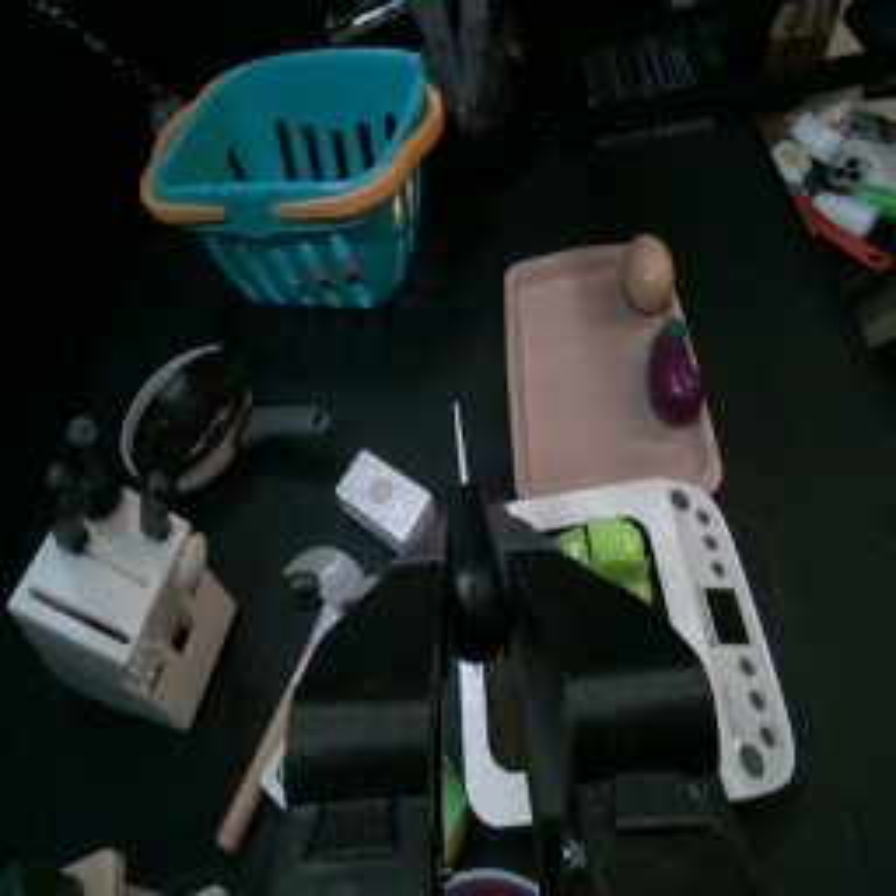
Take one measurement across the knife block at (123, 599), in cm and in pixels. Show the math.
Real span ≈ 11.8 cm
Edge pixels: (38, 557), (219, 647)
Span in pixels = sqrt((219 - 38)^2 + (647 - 557)^2) = 202 px
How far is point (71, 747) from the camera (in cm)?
38.3
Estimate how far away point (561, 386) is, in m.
0.456
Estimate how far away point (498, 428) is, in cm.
45.1
